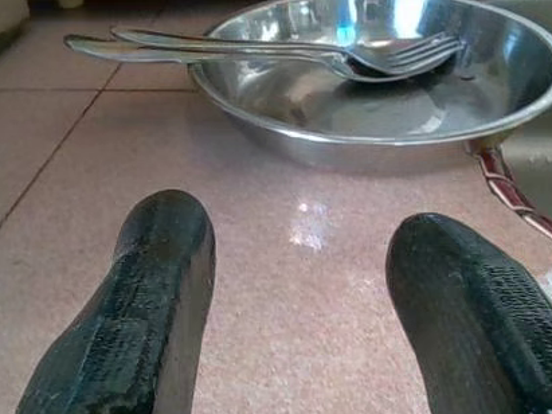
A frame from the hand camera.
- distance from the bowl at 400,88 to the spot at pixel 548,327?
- The bowl at 400,88 and the spot at pixel 548,327 are 23.2 centimeters apart.
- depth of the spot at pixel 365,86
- The range from the camera to the spot at pixel 365,86 is 28.5 centimeters.
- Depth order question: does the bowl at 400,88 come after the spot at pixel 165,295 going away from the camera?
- yep
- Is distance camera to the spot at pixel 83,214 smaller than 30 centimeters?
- yep
